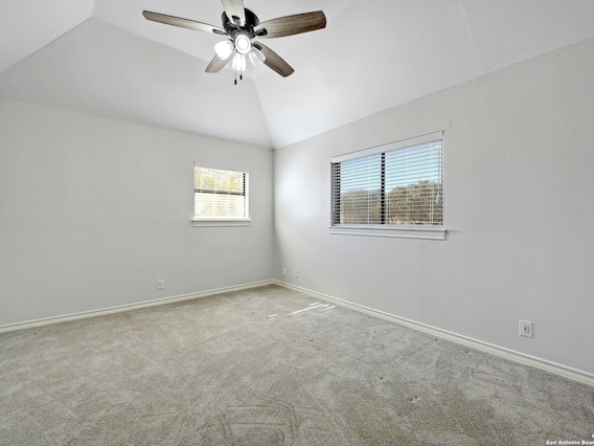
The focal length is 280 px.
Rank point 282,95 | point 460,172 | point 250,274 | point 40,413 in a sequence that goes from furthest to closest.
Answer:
point 250,274
point 282,95
point 460,172
point 40,413

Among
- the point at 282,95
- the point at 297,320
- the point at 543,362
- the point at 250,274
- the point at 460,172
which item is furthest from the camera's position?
the point at 250,274

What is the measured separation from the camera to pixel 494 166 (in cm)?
244

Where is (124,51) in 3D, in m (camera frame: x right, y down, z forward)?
(-1.81, -1.81, 2.99)

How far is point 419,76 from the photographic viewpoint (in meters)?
2.78

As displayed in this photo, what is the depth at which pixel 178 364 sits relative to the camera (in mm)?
2291

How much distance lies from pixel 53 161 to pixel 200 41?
212 cm

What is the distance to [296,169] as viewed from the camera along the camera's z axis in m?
4.61

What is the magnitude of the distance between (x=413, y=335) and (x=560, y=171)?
74.4 inches

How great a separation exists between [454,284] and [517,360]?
2.43 ft

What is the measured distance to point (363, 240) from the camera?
357 centimetres

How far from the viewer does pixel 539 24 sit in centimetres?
205

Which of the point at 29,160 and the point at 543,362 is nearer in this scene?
the point at 543,362

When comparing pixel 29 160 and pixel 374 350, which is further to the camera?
pixel 29 160

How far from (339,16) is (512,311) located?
10.1 ft

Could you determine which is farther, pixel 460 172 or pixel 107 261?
pixel 107 261

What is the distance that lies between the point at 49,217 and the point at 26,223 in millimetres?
197

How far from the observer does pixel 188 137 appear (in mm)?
4179

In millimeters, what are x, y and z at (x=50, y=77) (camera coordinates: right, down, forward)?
(-2556, -1505, 2958)

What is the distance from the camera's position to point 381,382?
6.59ft

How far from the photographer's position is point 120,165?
3.62 m

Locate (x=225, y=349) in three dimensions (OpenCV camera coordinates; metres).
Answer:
(-0.65, 1.15, 2.56)

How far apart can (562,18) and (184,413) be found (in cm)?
367
